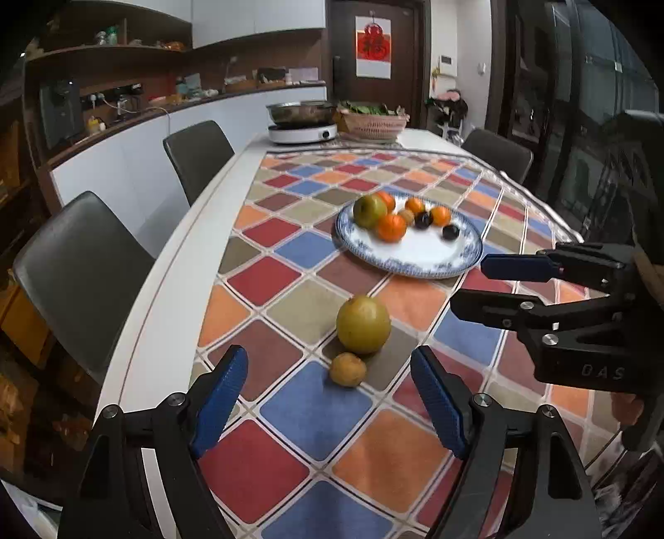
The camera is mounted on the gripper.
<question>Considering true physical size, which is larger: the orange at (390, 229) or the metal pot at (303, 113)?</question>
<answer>the metal pot</answer>
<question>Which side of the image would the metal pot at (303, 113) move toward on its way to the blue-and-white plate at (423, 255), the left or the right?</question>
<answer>right</answer>
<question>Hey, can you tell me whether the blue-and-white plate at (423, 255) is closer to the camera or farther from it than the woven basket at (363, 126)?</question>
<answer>closer</answer>
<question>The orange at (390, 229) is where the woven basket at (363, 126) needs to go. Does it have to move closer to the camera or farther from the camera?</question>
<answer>closer</answer>
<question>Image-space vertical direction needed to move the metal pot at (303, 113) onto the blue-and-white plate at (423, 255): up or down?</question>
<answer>down</answer>
